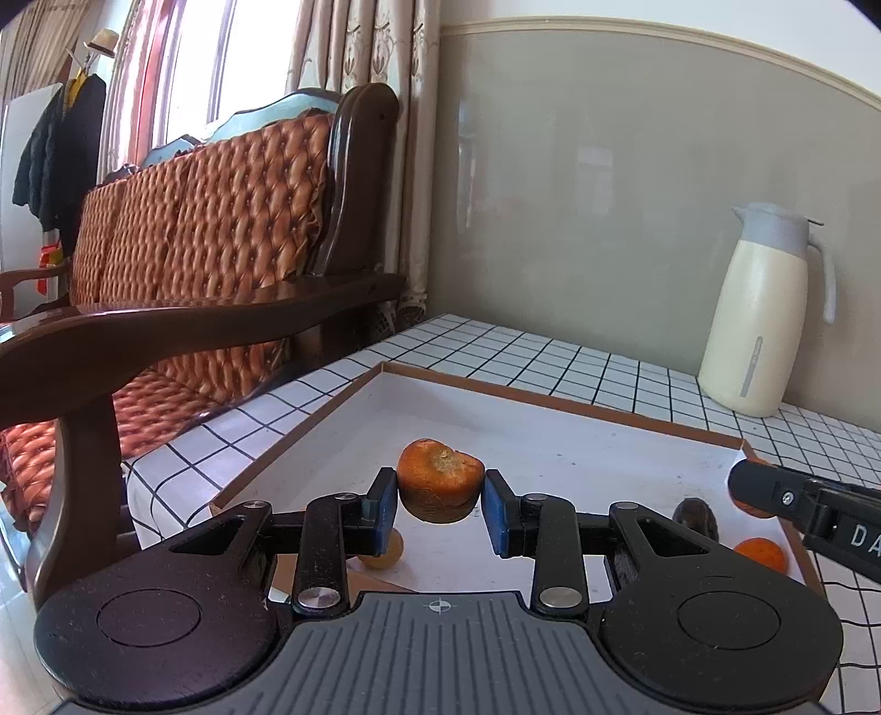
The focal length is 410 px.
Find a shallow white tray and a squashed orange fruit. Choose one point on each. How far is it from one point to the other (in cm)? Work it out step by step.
Shallow white tray: at (551, 440), depth ≈ 33.0 cm
Squashed orange fruit: at (439, 477), depth ≈ 13.7 cm
Offset across the image ≈ 9.4 cm
Depth offset = 33.0 - 13.7 = 19.3 cm
Distance = √(offset across the image² + depth offset²) = √(9.4² + 19.3²) = 21.5 cm
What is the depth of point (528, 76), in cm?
54.1
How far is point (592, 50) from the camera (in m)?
0.475
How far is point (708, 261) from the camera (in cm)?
51.0
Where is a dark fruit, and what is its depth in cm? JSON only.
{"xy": [697, 517], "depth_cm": 20.9}
